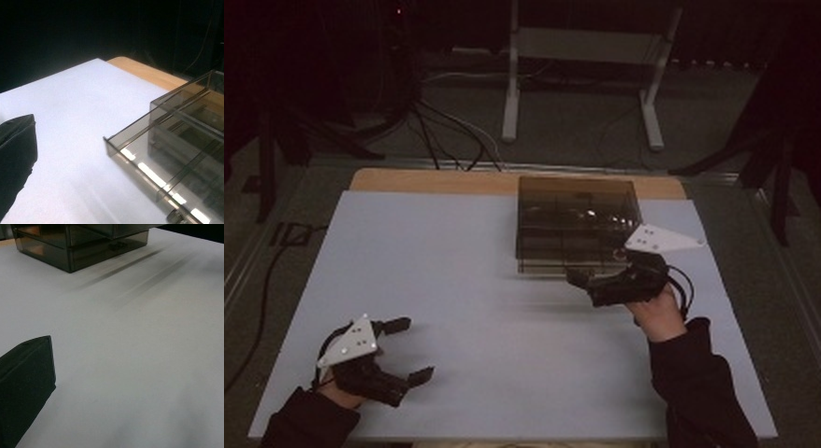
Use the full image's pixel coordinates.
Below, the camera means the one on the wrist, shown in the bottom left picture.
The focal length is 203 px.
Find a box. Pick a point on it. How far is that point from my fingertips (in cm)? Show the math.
Where the fingertips would meet: at (151, 349), depth ≈ 11.4 cm
Box: at (76, 246), depth ≈ 29.7 cm
Forward = object depth - fingertip depth = 29.7 - 11.4 = 18.3 cm
Right of the fingertips ≈ -9.4 cm
Down from the fingertips ≈ -14.0 cm
Total distance = √(forward² + right² + down²) = √(18.3² + (-9.4)² + (-14.0)²) = 24.9 cm
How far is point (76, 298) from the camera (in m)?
0.259
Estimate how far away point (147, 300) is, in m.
0.271
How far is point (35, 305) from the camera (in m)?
0.238
